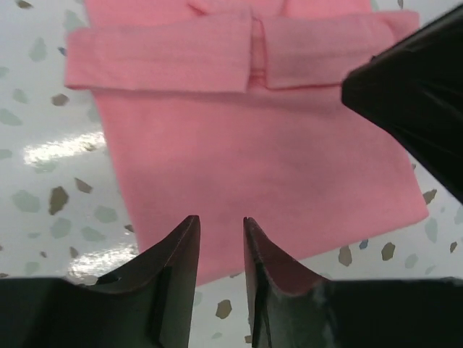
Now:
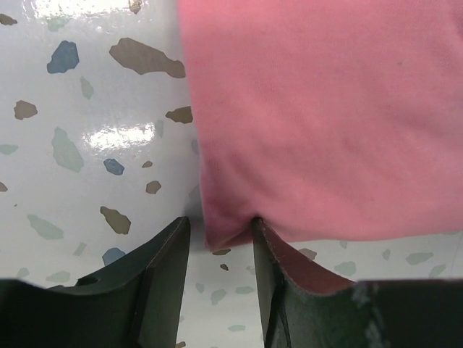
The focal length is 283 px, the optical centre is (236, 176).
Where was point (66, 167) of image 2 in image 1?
out of view
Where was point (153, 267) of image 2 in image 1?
on the gripper
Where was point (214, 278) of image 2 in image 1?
out of view
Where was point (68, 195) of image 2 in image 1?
out of view
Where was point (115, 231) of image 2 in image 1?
out of view
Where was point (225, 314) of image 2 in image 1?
out of view
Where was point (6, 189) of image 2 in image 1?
out of view
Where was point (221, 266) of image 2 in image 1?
out of view
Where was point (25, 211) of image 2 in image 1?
out of view
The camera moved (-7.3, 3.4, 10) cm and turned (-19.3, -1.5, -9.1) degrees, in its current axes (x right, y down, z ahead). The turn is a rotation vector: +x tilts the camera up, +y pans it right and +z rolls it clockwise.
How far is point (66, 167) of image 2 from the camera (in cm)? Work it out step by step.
Same point in image 1: out of view, so can't triangulate
Depth ~ 13.2 cm
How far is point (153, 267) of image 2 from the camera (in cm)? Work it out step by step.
Same point in image 1: it moves with the camera, so can't triangulate
Depth ~ 8.2 cm
